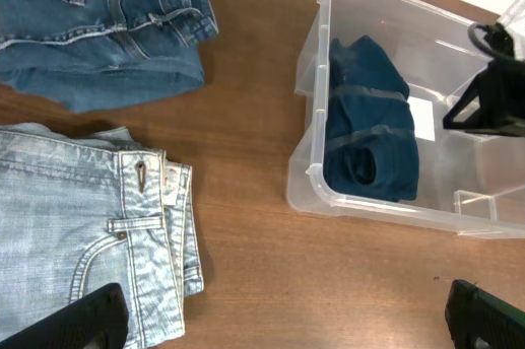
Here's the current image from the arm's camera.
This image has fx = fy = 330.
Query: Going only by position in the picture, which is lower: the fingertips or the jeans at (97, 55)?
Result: the fingertips
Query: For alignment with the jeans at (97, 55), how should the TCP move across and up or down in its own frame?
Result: 197 mm left, then 43 mm up
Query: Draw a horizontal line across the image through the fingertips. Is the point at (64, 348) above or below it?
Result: below
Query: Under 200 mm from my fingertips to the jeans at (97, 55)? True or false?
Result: false
